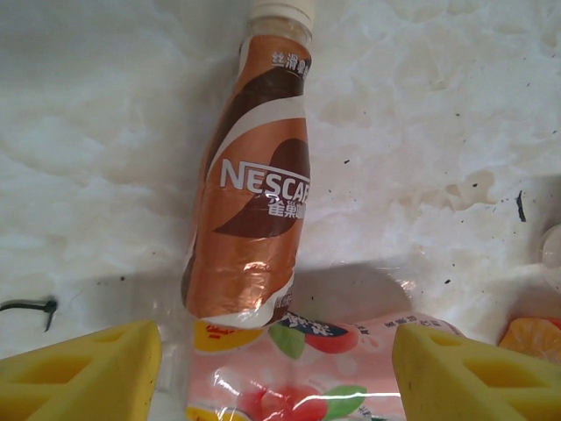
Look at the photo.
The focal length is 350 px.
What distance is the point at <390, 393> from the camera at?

18.4 cm

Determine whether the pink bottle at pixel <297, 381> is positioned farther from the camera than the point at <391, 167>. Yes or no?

no

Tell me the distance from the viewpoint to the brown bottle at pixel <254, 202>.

15.1 cm

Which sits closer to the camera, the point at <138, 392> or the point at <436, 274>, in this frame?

the point at <138, 392>

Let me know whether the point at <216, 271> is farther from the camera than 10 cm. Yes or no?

yes

